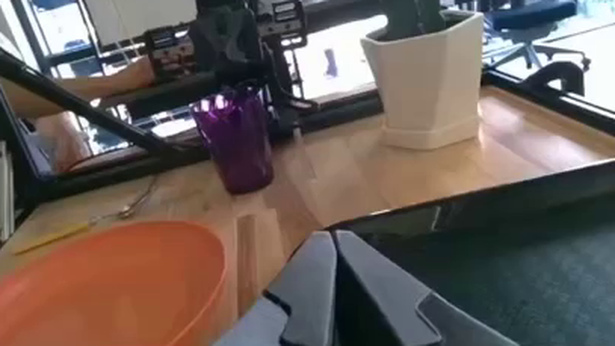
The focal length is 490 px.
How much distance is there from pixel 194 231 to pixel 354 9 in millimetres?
866

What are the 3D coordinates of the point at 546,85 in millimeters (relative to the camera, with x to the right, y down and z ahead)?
(321, -118, 670)

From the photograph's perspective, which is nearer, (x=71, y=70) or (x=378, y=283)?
(x=378, y=283)

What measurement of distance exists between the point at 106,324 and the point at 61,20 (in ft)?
10.606

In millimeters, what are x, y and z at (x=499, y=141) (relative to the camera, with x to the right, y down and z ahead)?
(224, -37, 582)

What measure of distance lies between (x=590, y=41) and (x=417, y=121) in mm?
3456

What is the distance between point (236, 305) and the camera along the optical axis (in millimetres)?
404

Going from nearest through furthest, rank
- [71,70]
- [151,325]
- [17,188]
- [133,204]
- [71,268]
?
[151,325] → [71,268] → [133,204] → [17,188] → [71,70]

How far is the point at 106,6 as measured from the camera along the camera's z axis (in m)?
2.746

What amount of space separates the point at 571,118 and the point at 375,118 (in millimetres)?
266

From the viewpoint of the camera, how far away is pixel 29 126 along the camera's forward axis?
29.12 inches

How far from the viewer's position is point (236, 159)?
583 millimetres

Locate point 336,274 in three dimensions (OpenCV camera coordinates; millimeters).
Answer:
(5, 17, 85)

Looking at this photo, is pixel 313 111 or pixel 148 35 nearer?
pixel 148 35

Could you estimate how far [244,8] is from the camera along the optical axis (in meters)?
0.529

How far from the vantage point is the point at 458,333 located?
0.207ft

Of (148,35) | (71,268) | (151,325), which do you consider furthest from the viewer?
(148,35)

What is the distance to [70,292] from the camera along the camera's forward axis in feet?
1.508

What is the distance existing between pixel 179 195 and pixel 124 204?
79mm

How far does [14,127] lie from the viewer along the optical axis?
2.270ft

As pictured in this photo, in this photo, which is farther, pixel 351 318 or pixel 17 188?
pixel 17 188

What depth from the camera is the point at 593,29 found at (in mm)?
3385

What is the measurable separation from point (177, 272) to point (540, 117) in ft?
1.554
